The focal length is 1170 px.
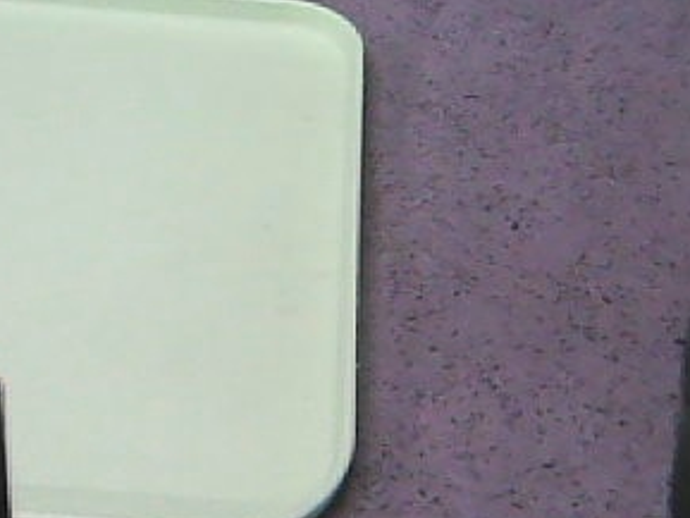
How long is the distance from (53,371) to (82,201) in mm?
76

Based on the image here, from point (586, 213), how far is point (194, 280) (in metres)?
0.15

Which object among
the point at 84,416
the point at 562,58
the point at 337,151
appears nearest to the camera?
the point at 84,416

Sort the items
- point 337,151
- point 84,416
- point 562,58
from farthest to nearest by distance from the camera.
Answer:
1. point 562,58
2. point 337,151
3. point 84,416

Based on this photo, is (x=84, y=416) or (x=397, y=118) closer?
(x=84, y=416)

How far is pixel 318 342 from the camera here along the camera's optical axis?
382 millimetres

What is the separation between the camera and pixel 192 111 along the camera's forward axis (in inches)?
18.09

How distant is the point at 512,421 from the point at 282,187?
0.12 metres

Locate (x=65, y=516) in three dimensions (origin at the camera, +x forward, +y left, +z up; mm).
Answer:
(323, 75, -68)

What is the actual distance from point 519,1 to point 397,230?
6.91 inches

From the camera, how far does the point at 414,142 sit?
465 millimetres

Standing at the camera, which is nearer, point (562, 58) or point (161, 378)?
point (161, 378)

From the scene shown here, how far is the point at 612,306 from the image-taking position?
1.339 ft

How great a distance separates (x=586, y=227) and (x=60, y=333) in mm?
191

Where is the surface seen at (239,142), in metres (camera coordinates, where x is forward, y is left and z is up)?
(0.450, 0.040, 0.045)

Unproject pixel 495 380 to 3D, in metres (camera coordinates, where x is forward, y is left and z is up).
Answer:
(0.381, -0.047, -0.038)

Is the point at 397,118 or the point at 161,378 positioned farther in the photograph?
the point at 397,118

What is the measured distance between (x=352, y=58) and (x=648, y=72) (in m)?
0.13

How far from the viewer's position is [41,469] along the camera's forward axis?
1.116 ft

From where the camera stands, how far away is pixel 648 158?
18.47 inches

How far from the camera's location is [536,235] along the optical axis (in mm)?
430

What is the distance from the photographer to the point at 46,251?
15.71 inches

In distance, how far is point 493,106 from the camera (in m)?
0.49
